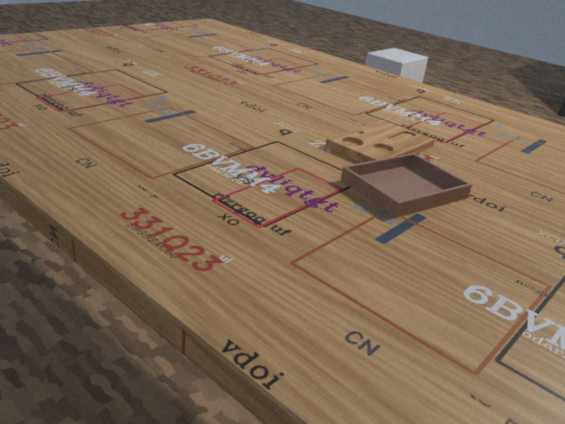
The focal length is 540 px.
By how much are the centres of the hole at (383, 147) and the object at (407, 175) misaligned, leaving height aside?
9.6 centimeters
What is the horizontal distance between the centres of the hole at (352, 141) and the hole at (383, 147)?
4.2 centimeters
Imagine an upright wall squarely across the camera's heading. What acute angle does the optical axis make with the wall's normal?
29°
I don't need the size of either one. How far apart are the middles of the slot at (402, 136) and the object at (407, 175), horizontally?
14.7 centimeters
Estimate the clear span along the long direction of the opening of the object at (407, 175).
11.0 centimeters
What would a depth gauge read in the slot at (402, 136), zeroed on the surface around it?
0.3 centimeters
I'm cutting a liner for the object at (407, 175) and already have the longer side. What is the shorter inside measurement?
8.8 centimeters
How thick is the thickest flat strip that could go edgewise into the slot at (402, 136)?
2.0 centimeters
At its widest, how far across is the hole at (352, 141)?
3.0 centimeters
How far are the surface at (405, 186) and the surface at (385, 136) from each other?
13.8 centimeters
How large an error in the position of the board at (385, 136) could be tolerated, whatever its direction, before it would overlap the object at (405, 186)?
0.4 centimeters
